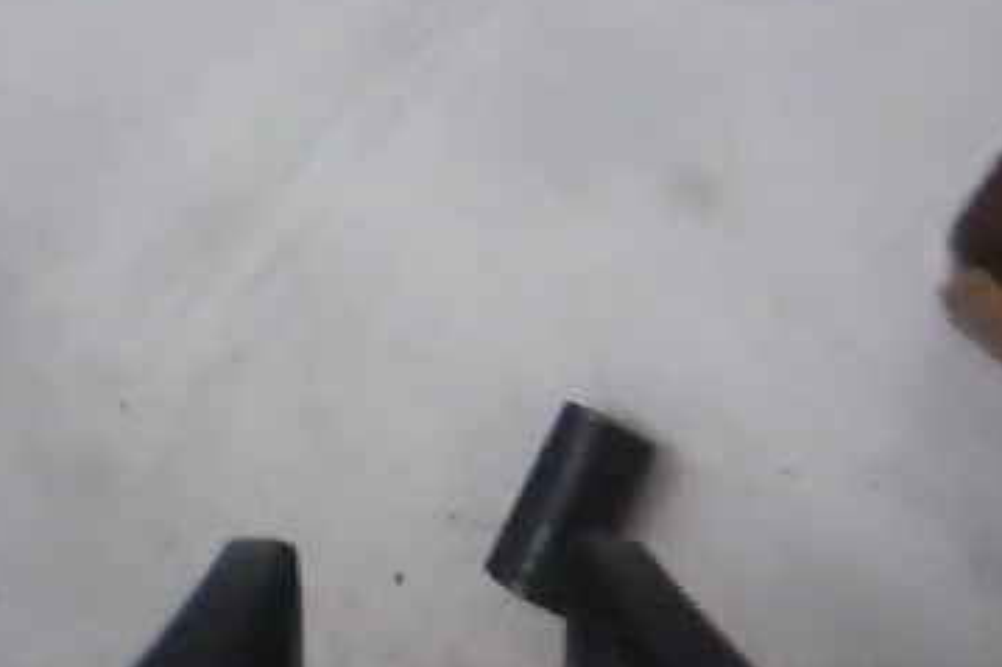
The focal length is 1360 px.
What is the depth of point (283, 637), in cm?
10.3
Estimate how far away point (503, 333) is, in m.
0.26
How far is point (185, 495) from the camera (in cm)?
27.0
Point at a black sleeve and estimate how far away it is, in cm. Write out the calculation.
Location: (570, 498)
Endpoints: (527, 602), (616, 418)
Span in pixels = sqrt((616 - 527)**2 + (602 - 418)**2) = 204 px
Physical span ~ 3.4 cm
Distance = focal length * physical span / span in pixels = 1360 * 3.4 / 204 = 22.7 cm
